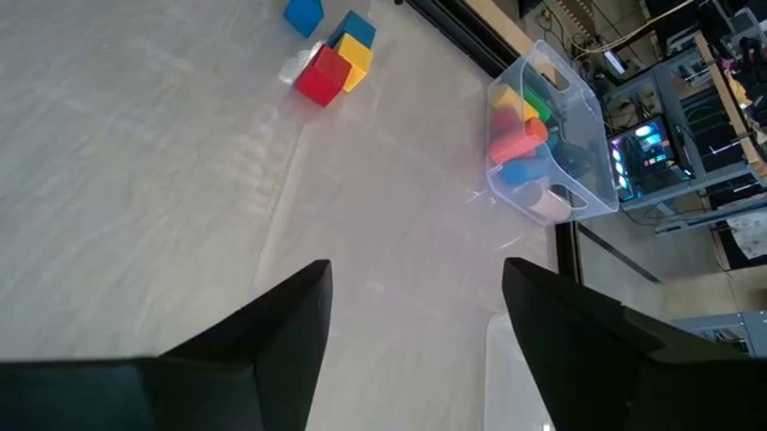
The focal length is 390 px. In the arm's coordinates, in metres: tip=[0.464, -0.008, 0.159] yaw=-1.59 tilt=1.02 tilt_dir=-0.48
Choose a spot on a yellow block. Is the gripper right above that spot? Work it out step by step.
Yellow block: pixel (350, 48)
Where the gripper would land: (236, 355)
Gap right in the picture ≈ 0.035 m
Gap up in the picture ≈ 0.244 m
Picture right, in the arm's axes = (cos(yaw), sin(yaw)) = (cos(-1.59), sin(-1.59)) = (-0.019, -1.000)
Picture up, in the arm's axes = (-sin(yaw), cos(yaw)) = (1.000, -0.019)
Move = gap right · picture right + gap up · picture up = 0.035 · (-0.019, -1.000) + 0.244 · (1.000, -0.019) = (0.243, -0.040) m
Goal = tip + move = (0.464, -0.008) + (0.243, -0.040) = (0.707, -0.048) m
Distance to move = √(0.243² + (-0.040)²) = 0.246 m
Lined up (within 0.02 m)? 0.246 ≥ 0.02, so no
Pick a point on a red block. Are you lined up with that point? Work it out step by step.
Red block: pixel (320, 82)
Where the gripper would land: (236, 355)
Gap right in the picture ≈ 0.017 m
Gap up in the picture ≈ 0.204 m
Picture right, in the arm's axes = (cos(yaw), sin(yaw)) = (cos(-1.59), sin(-1.59)) = (-0.019, -1.000)
Picture up, in the arm's axes = (-sin(yaw), cos(yaw)) = (1.000, -0.019)
Move = gap right · picture right + gap up · picture up = 0.017 · (-0.019, -1.000) + 0.204 · (1.000, -0.019) = (0.204, -0.021) m
Goal = tip + move = (0.464, -0.008) + (0.204, -0.021) = (0.668, -0.029) m
Distance to move = √(0.204² + (-0.021)²) = 0.205 m
Lined up (within 0.02 m)? 0.205 ≥ 0.02, so no
